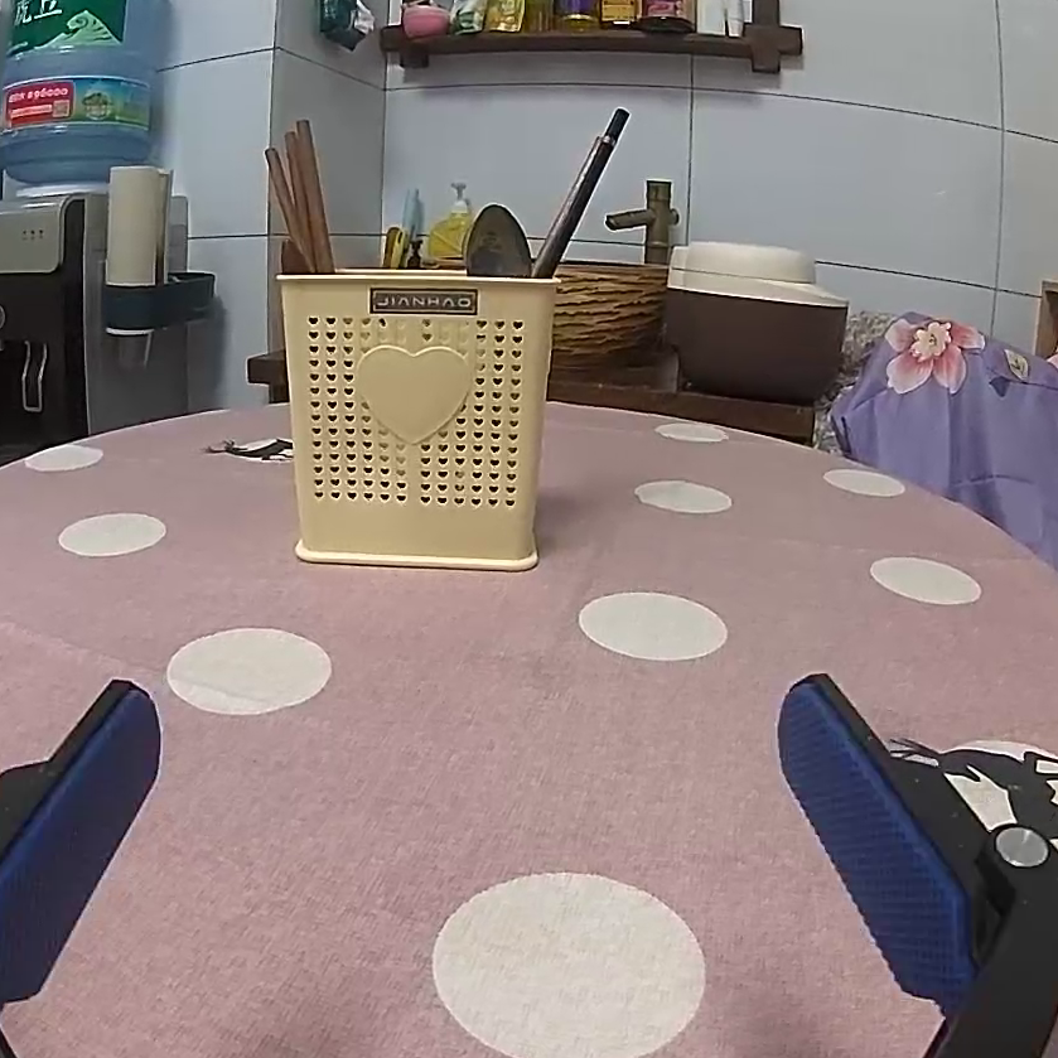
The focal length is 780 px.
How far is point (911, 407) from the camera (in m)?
0.81
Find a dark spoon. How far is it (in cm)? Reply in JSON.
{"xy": [499, 240], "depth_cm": 40.7}
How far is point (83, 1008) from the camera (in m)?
0.14
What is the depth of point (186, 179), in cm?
114.3
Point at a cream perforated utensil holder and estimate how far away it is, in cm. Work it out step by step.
Position in the image: (420, 435)
Edges: (407, 565), (418, 274)
Size in the image = √((418 - 407)² + (565 - 274)²) = 291 px
Actual size ≈ 15.5 cm
Depth = focal length × actual size / size in the image = 780 × 15.5 / 291 = 41.5 cm
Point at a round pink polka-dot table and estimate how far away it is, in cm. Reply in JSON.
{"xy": [468, 761], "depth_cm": 25.9}
